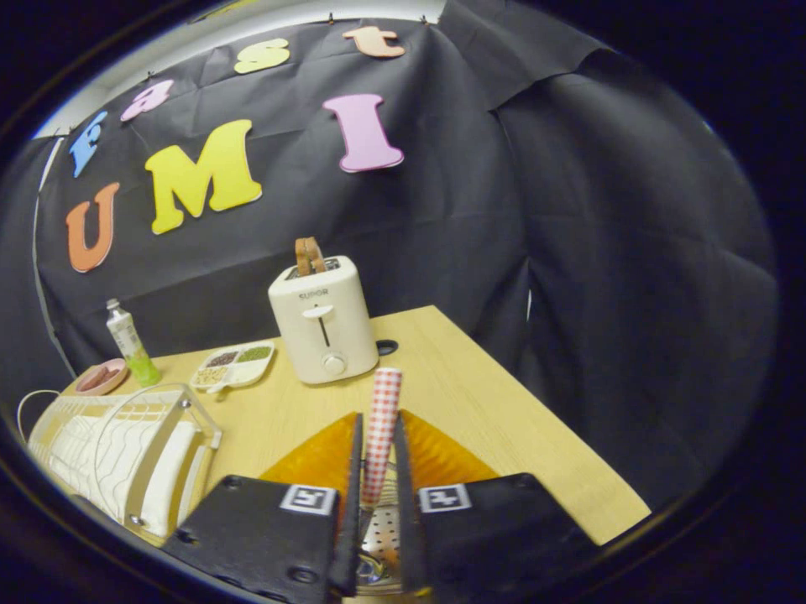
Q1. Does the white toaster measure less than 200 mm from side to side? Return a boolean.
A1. True

